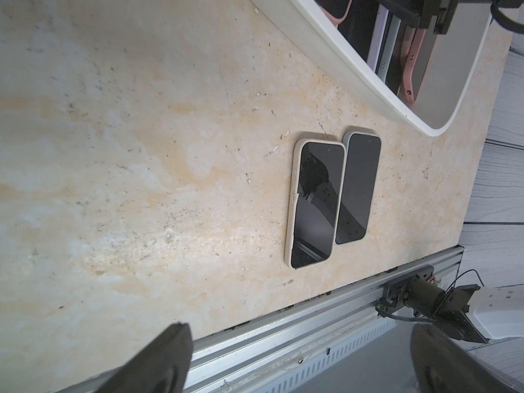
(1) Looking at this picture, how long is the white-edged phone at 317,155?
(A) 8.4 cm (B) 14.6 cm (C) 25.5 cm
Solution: B
